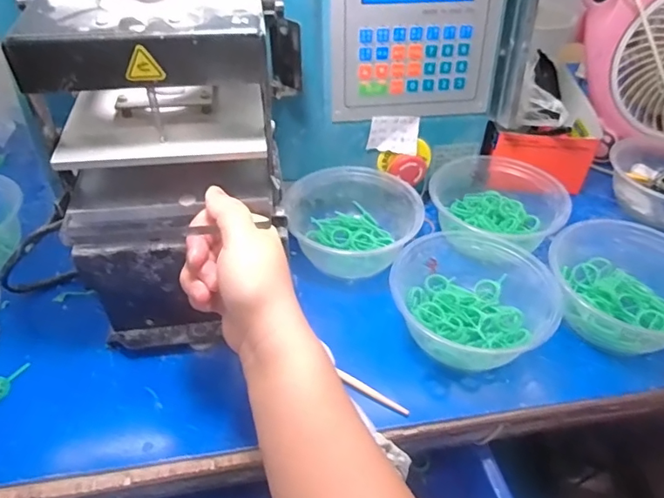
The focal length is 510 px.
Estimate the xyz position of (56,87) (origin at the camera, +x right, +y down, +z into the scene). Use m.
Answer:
(-0.158, -0.093, 0.292)

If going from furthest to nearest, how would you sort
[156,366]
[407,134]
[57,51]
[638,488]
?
[638,488] → [407,134] → [156,366] → [57,51]

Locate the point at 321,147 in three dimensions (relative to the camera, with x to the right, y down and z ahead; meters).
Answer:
(-0.010, -0.106, 0.530)

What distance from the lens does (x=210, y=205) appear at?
331mm

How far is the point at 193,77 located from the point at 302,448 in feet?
0.738

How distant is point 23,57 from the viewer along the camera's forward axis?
282mm

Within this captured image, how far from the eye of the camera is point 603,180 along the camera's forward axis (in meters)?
0.615

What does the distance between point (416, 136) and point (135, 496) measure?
415 mm

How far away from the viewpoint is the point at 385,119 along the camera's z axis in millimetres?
518

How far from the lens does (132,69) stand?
11.49 inches

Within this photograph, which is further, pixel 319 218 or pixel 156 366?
pixel 319 218

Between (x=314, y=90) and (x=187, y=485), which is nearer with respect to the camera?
(x=187, y=485)

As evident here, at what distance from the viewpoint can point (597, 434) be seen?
96.6 centimetres

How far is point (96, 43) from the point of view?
0.280 meters

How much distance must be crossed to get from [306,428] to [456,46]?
0.381 meters

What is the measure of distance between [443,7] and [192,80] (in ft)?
0.905

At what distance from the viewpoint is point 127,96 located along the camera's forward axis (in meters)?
0.351

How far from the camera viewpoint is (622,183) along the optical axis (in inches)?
23.02

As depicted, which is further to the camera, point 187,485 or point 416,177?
point 416,177

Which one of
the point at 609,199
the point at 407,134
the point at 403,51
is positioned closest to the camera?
the point at 403,51

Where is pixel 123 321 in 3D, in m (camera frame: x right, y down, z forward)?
(-0.176, 0.061, 0.429)

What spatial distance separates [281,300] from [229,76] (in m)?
0.138

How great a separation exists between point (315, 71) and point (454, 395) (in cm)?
32.2
